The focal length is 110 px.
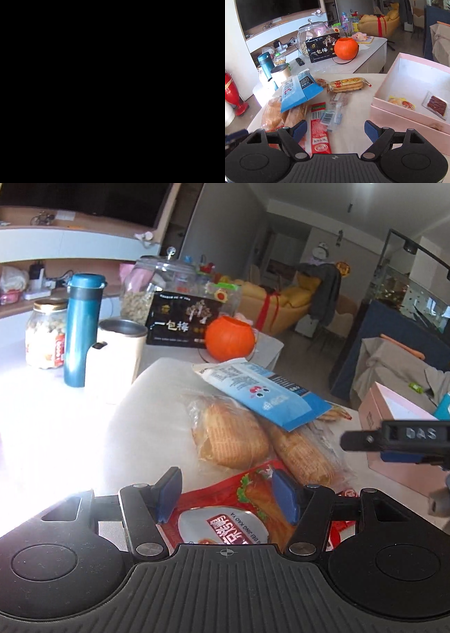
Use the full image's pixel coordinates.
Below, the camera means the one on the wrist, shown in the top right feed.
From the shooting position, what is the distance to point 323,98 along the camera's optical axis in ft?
0.901

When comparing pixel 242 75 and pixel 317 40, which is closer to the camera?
pixel 317 40

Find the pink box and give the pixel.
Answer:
(410, 117)

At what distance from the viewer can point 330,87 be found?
10.41 inches

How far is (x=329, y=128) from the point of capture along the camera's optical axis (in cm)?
20.0

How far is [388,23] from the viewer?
142.6cm

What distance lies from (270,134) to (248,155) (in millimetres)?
39

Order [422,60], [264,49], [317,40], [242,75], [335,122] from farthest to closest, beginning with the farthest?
1. [264,49]
2. [242,75]
3. [317,40]
4. [422,60]
5. [335,122]

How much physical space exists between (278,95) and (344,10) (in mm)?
3504

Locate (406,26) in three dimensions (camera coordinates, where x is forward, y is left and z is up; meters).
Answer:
(2.935, -2.358, 2.249)

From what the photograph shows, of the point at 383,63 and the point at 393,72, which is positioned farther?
the point at 383,63

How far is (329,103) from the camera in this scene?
0.252 meters

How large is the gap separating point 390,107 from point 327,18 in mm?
2596

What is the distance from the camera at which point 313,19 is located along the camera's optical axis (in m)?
1.912

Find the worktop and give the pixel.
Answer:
(353,114)

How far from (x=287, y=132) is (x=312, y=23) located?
87.3 cm

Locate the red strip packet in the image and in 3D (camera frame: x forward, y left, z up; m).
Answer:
(318, 129), at (0.199, 0.034, -0.069)

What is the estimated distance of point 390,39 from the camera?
2244 mm

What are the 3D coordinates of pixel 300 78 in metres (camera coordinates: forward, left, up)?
(0.269, 0.089, 0.031)

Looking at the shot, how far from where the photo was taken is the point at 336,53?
0.687 meters
